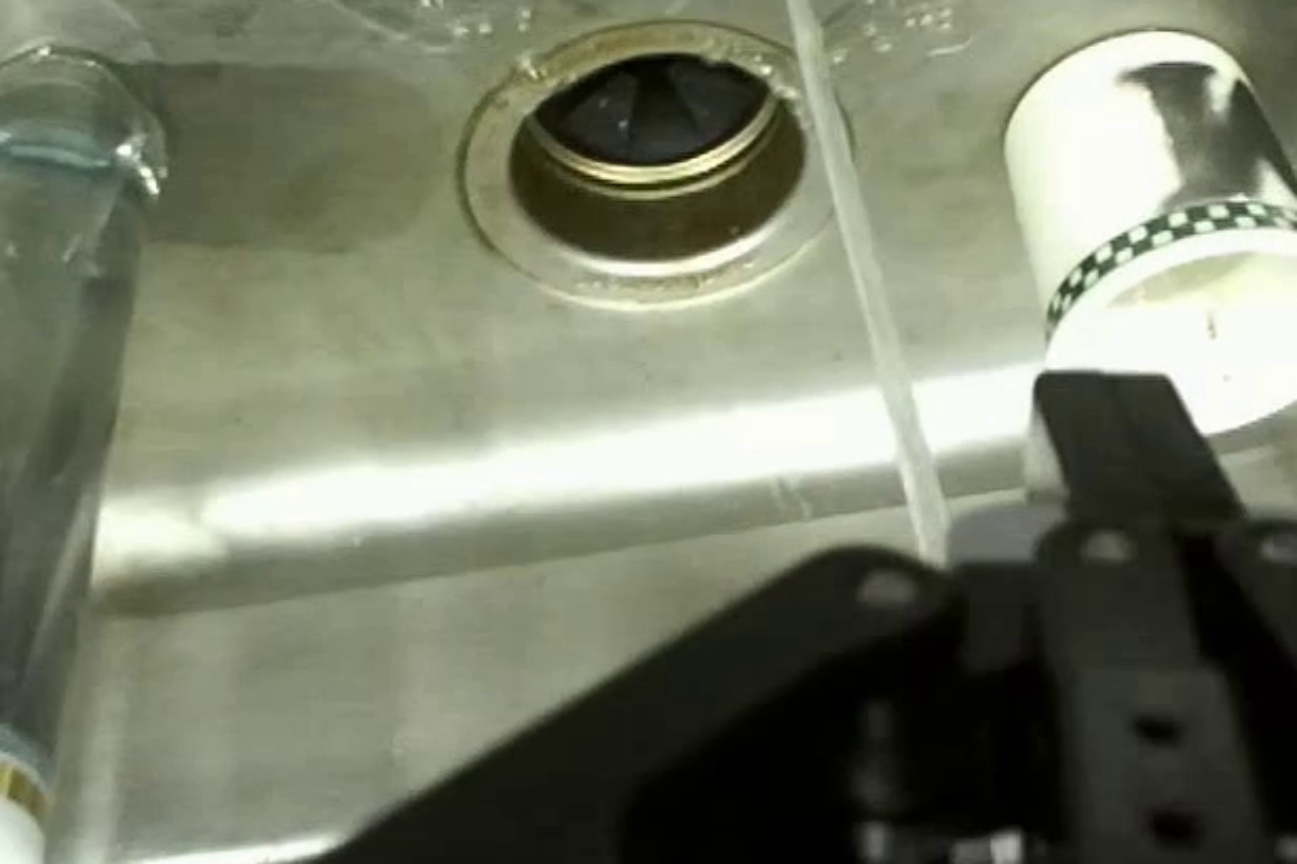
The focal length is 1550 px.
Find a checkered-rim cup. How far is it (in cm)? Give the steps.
Pixel: (1175, 167)
Opposite edges: (1056, 62), (1263, 421)
Span in pixels = √((1263 − 1056)² + (421 − 62)²) = 414 px
Physical span ≈ 11.3 cm
Distance = focal length × physical span / span in pixels = 1550 × 11.3 / 414 = 42.3 cm
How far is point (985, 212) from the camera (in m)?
0.470
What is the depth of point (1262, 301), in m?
0.404
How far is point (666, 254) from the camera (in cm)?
46.6
